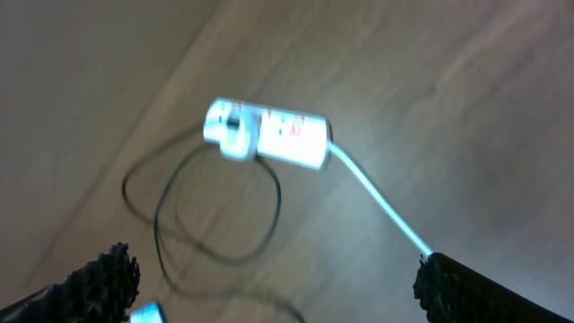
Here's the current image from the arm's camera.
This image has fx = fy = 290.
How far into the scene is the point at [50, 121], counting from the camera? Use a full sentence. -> Looking through the camera, the point at [50, 121] is about 45.7 centimeters away.
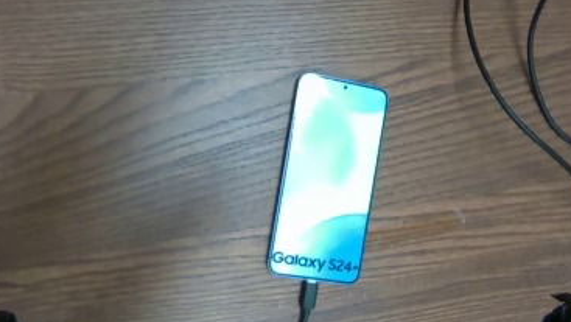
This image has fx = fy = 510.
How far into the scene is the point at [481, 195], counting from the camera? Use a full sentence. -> Looking through the camera, the point at [481, 195] is about 44.1 centimeters away.
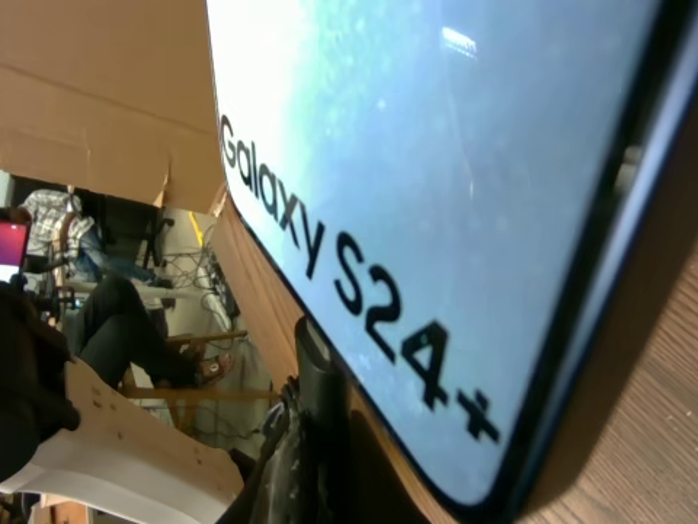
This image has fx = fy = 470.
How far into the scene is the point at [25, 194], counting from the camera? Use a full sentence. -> Looking through the camera, the point at [25, 194] is about 322.6 centimeters away.
